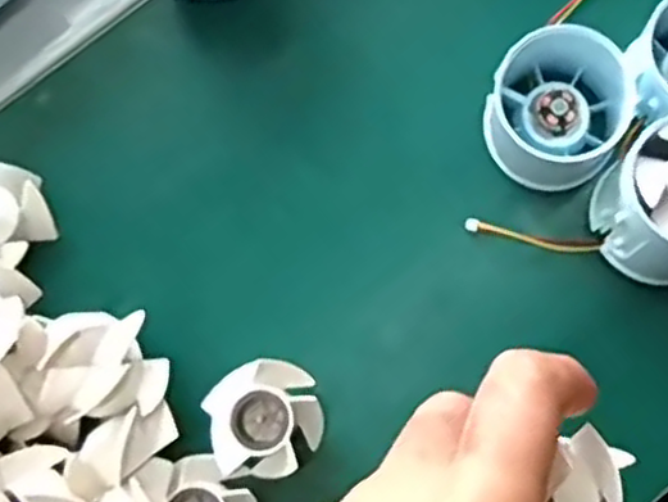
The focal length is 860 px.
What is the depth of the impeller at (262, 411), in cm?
33.4
